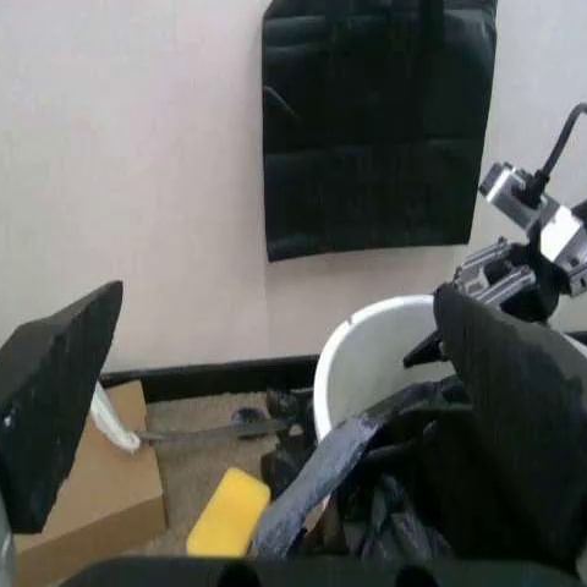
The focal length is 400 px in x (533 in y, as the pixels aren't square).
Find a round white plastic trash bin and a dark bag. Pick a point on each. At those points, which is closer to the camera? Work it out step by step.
Round white plastic trash bin: pixel (360, 369), depth: about 38.0 cm
Dark bag: pixel (378, 84), depth: about 51.3 cm
Depths: 38.0 < 51.3
Answer: round white plastic trash bin
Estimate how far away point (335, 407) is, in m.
0.346
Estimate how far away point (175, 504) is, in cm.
56.1
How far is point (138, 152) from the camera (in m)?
0.542
